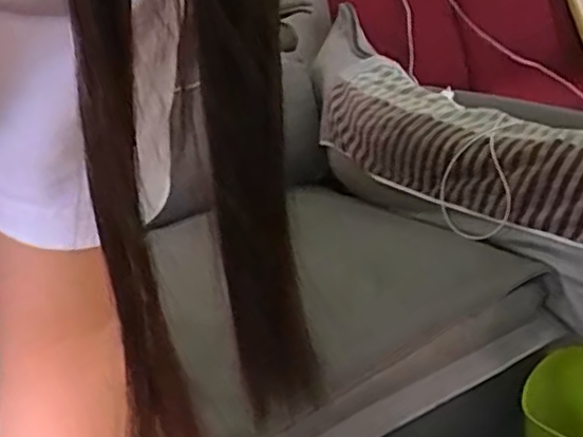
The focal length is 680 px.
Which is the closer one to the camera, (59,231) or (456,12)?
(59,231)

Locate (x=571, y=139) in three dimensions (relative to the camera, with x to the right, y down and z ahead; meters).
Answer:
(0.470, -0.132, 1.110)

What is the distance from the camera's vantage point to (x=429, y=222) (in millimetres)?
1239

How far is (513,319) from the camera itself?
1016 mm

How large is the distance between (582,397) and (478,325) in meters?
0.337

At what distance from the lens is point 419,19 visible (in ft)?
6.575

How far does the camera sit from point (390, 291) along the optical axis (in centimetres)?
107.2

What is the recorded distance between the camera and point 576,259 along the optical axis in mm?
1024

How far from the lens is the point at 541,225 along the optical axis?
1111 mm

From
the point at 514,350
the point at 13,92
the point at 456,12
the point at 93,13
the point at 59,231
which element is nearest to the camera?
the point at 93,13

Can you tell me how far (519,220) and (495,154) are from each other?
0.136 m

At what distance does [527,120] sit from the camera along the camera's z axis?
1240 millimetres

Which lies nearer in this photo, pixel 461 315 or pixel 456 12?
pixel 461 315

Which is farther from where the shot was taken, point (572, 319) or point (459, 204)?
point (459, 204)

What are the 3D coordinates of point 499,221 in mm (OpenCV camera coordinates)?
(348, 4, 1118)

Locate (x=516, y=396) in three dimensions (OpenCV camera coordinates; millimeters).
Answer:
(374, 295, 1114)

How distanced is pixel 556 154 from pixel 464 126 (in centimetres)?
25.9

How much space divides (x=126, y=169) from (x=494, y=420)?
112.3 cm

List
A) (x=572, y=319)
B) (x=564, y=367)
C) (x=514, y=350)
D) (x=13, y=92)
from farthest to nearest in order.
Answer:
(x=564, y=367), (x=572, y=319), (x=514, y=350), (x=13, y=92)

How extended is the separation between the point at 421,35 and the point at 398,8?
0.346 feet

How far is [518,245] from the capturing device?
111.0cm

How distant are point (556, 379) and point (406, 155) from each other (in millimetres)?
489

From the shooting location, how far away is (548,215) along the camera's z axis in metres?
1.101
